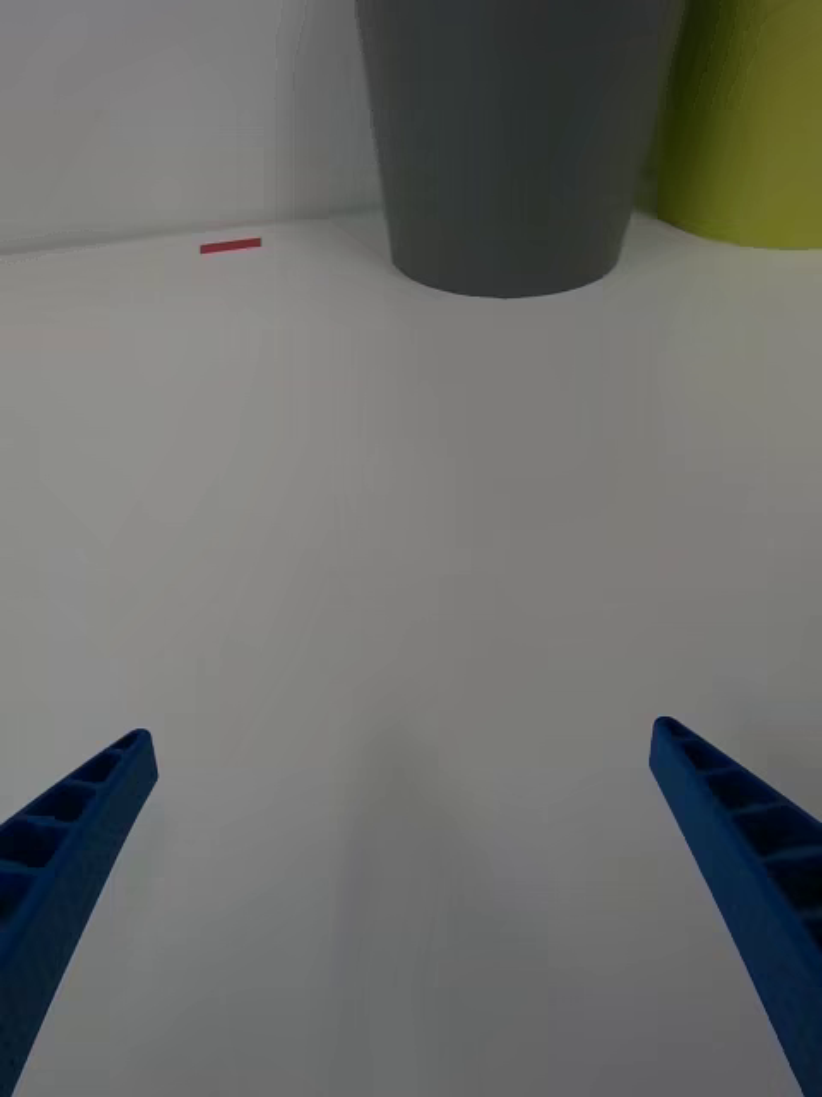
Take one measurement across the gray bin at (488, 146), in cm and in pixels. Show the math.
Actual span ≈ 15.6 cm
Edges: (377, 148), (646, 148)
Span in pixels = 646 - 377 = 269 px
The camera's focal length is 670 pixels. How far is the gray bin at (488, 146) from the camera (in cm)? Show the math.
Distance = focal length · actual span / span in pixels = 670 · 15.6 / 269 = 38.9 cm
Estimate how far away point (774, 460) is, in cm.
28.3
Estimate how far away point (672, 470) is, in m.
0.282
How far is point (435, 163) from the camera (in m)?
0.371
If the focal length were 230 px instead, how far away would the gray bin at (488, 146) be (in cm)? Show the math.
Distance = focal length · actual span / span in pixels = 230 · 15.6 / 269 = 13.3 cm
